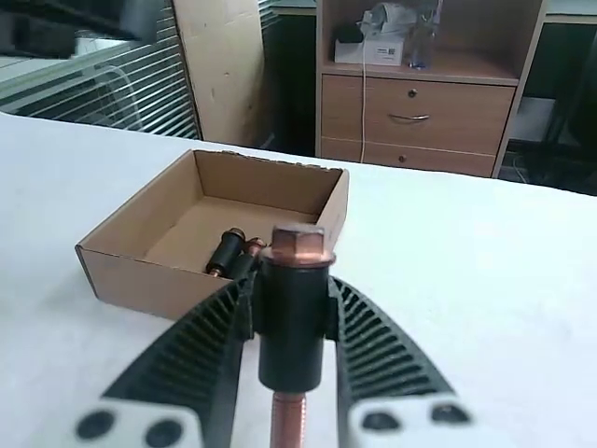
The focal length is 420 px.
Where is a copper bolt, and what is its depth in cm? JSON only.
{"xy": [289, 408], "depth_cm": 13.3}
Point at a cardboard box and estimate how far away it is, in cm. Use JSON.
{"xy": [131, 268], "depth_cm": 27.1}
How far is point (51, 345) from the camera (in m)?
0.275
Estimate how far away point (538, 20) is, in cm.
138.4
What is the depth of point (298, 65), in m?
2.087
